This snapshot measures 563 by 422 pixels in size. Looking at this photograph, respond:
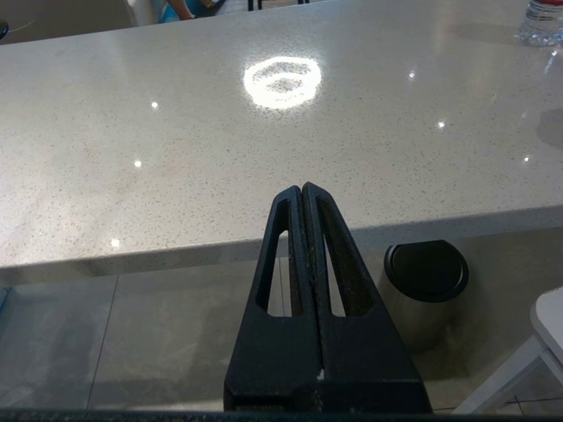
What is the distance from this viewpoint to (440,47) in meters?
0.61

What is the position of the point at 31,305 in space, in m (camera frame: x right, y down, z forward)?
(-0.867, 0.326, 1.258)

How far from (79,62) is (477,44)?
695 millimetres

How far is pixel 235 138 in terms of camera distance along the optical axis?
0.49 metres

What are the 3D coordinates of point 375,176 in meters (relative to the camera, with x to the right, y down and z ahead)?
(0.106, -0.039, 0.430)

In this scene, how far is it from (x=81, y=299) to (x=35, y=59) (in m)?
0.84

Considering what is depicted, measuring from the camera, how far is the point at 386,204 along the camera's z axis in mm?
401

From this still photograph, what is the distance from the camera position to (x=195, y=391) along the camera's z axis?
3.445 feet

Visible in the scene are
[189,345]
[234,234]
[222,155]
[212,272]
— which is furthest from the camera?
[212,272]

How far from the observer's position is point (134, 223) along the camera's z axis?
41.0cm

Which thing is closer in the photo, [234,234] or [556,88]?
[234,234]

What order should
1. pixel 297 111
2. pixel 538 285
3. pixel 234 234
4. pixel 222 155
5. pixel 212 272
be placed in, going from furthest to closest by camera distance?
1. pixel 212 272
2. pixel 538 285
3. pixel 297 111
4. pixel 222 155
5. pixel 234 234

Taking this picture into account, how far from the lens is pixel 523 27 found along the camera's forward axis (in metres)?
0.58

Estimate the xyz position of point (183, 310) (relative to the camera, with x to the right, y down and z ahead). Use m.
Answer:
(-0.323, 0.328, 1.212)

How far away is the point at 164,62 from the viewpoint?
0.65 m

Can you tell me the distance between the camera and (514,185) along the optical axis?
406 mm

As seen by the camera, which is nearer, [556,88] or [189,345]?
[556,88]

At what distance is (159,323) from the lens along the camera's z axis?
1189mm

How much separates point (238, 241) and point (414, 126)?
27.4cm

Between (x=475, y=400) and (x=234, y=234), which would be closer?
(x=234, y=234)

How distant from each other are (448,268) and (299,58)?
2.076 ft

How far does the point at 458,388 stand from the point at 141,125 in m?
1.03

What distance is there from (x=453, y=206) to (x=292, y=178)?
0.571 feet
